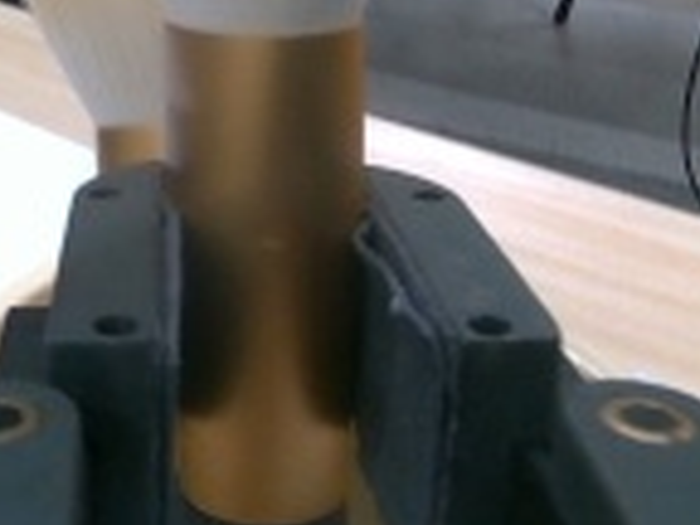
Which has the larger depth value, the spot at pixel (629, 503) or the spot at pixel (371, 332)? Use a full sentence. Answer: Depth comparison of the spot at pixel (629, 503) and the spot at pixel (371, 332): the farther is the spot at pixel (371, 332).
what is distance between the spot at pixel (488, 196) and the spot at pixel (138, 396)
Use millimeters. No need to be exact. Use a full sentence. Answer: A straight line from the spot at pixel (488, 196) to the spot at pixel (138, 396) would be 308 millimeters long.
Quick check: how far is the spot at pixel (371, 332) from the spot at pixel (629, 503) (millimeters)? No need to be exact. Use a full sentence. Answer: The direct distance between the spot at pixel (371, 332) and the spot at pixel (629, 503) works out to 32 millimeters.
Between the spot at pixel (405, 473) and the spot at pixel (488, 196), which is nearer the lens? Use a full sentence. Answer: From the camera's viewpoint, the closer of the spot at pixel (488, 196) and the spot at pixel (405, 473) is the spot at pixel (405, 473).
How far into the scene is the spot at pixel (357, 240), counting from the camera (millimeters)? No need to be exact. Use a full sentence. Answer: The camera is separated from the spot at pixel (357, 240) by 96 millimeters.
